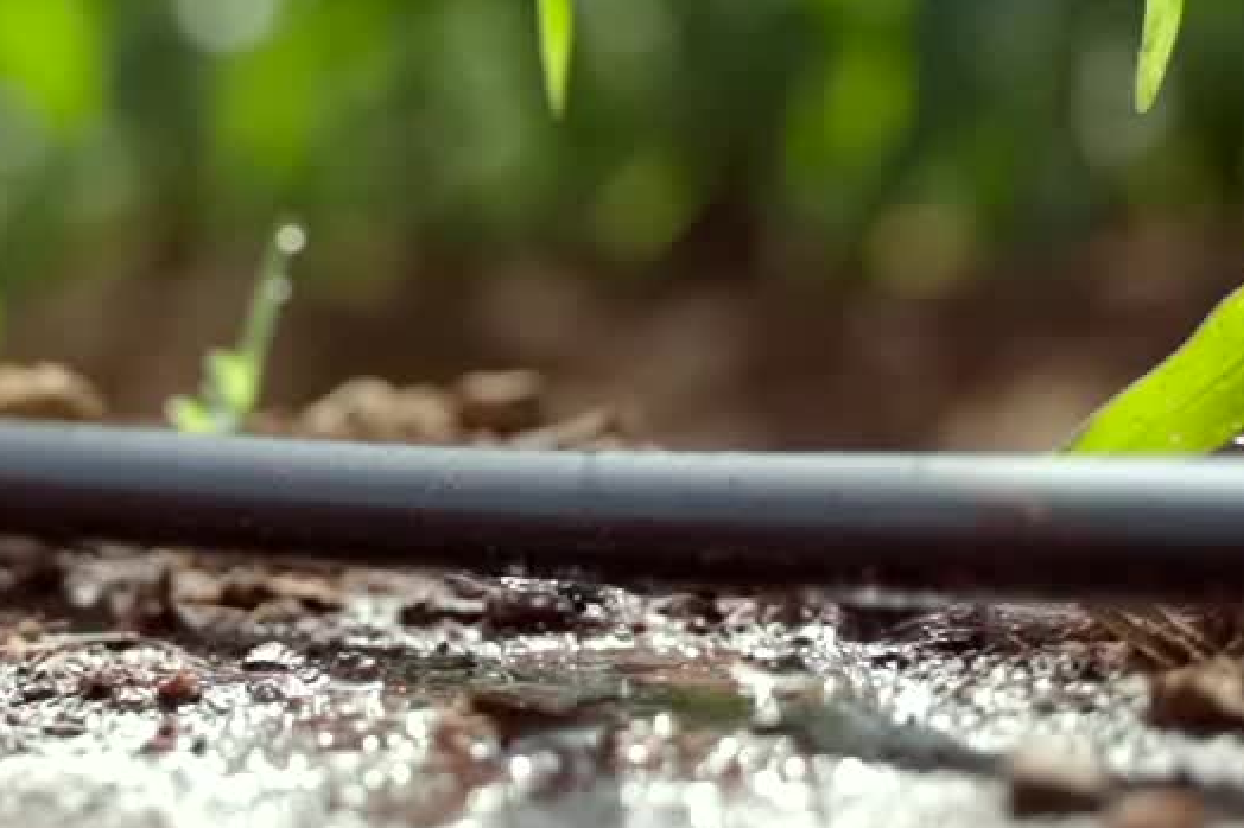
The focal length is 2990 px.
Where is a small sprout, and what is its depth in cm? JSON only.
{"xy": [248, 349], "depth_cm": 47.5}
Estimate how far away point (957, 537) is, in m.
0.363
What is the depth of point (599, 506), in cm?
39.6
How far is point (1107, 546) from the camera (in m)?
0.351
